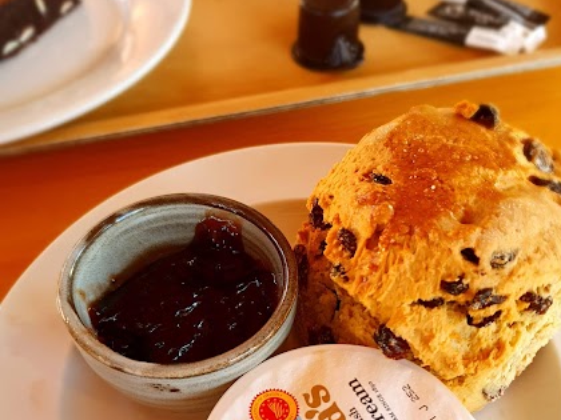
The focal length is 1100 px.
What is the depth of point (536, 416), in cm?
28.3
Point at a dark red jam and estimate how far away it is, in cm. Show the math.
Position in the image: (189, 300)
Edge pixels: (100, 339), (266, 268)
Apparent size = √((266 - 100)² + (339 - 268)²) = 181 px
Physical size ≈ 4.6 cm
Depth = focal length · physical size / apparent size = 1100 · 4.6 / 181 = 28.0 cm
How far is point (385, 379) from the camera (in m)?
0.260
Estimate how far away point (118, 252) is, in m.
0.283
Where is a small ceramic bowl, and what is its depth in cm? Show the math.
Position in the image: (146, 244)
Edge pixels: (58, 290), (295, 300)
Apparent size = √((295 - 58)² + (300 - 290)²) = 237 px
Physical size ≈ 5.9 cm
Depth = focal length · physical size / apparent size = 1100 · 5.9 / 237 = 27.4 cm
